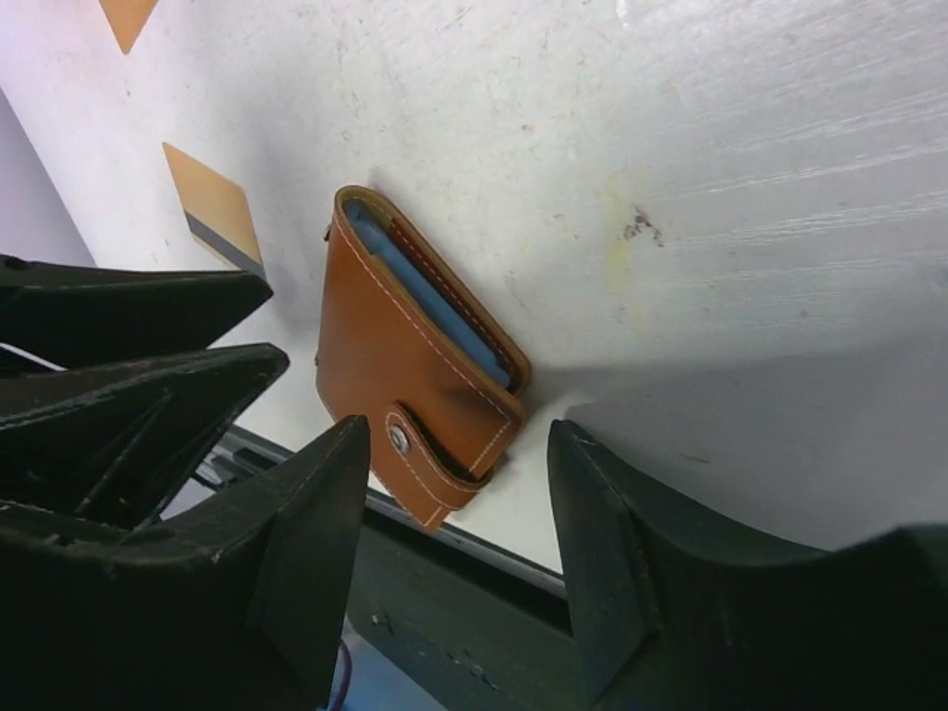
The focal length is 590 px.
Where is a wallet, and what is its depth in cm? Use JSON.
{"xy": [412, 356], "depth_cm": 15.6}
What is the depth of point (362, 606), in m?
0.405
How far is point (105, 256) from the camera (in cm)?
57.0
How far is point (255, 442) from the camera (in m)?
0.431
